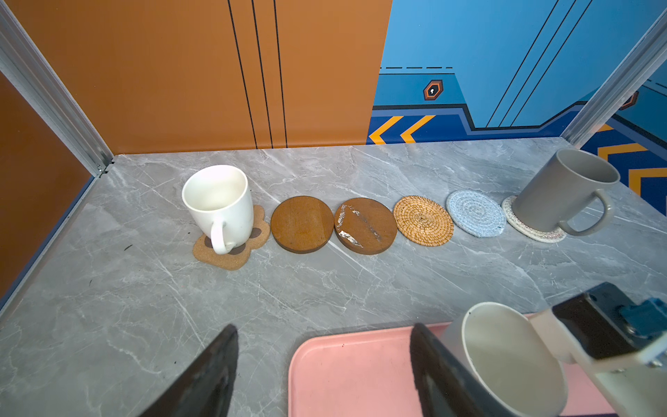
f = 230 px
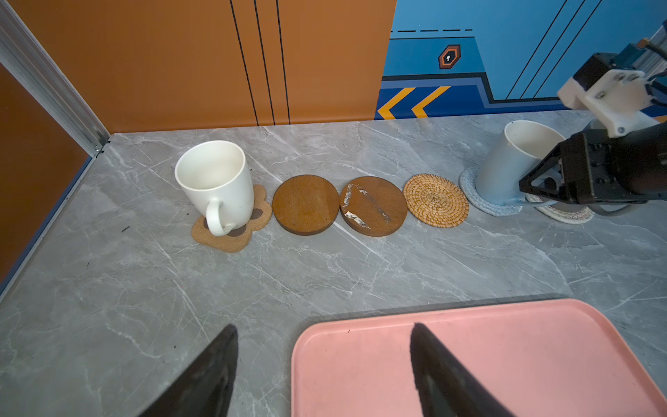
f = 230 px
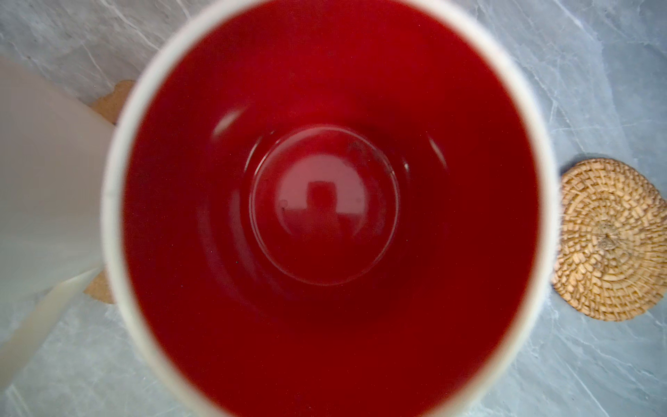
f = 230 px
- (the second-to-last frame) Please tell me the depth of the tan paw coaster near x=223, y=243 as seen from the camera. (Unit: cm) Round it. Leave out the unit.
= 34
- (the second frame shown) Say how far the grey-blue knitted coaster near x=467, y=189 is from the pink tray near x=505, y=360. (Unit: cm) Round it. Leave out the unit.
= 24
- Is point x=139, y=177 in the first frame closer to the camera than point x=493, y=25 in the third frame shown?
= Nope.
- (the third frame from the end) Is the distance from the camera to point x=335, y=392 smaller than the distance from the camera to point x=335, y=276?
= Yep.
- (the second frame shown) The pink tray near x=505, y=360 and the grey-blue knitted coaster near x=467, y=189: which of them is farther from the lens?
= grey-blue knitted coaster
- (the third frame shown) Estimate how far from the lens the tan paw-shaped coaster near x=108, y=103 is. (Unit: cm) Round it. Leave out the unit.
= 15
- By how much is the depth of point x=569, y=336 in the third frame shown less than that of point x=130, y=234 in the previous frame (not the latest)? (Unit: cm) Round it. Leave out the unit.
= 19
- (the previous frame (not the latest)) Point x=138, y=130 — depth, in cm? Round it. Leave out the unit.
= 52
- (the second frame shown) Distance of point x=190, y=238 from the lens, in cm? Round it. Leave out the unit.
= 35
